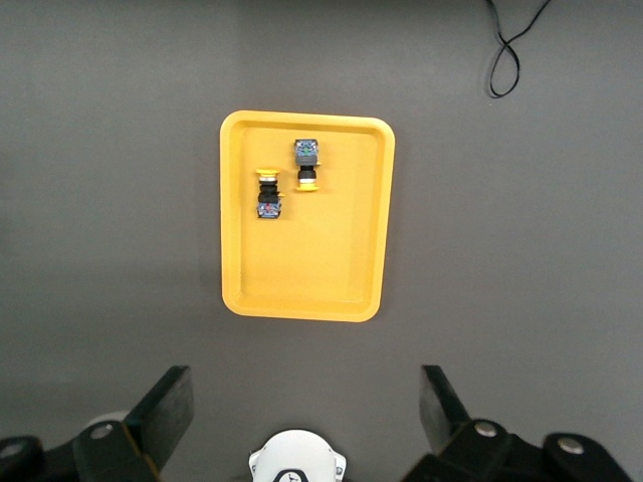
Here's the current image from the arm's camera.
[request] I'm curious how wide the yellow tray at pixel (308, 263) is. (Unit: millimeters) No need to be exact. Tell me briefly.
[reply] Something like 265 mm.
